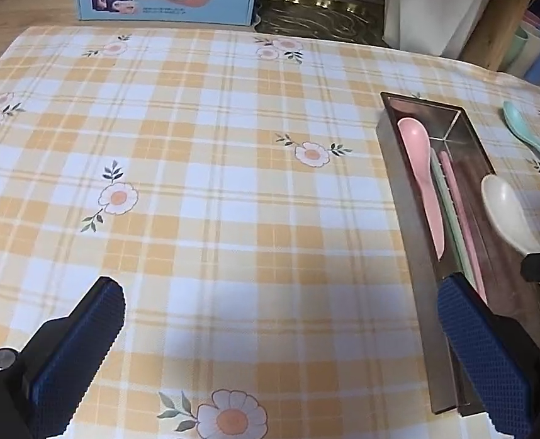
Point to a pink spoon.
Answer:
(421, 162)

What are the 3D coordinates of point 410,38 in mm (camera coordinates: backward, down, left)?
(-481, -253, -200)

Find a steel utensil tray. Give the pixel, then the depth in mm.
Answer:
[413, 201], 266 mm

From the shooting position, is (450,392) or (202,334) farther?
(202,334)

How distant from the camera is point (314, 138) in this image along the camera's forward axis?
0.349 m

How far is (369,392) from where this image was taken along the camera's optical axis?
0.220 metres

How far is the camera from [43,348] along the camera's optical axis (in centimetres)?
7.5

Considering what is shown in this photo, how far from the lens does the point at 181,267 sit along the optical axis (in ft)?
0.835

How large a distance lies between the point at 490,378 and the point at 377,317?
0.589 feet

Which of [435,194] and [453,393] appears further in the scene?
[435,194]

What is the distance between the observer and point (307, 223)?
0.292 meters

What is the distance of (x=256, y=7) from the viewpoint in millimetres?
542

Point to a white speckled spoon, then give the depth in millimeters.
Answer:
[507,205], 287 millimeters

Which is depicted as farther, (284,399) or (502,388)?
(284,399)

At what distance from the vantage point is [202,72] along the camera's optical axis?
1.272ft

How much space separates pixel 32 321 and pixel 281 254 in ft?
0.582

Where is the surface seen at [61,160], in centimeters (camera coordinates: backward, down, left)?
(-29.0, -4.5, 17.6)

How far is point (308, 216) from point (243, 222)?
5.1 cm

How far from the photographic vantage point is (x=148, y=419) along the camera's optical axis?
7.62 inches

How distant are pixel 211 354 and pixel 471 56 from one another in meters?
0.555

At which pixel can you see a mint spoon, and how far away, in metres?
(524, 133), 0.402 metres
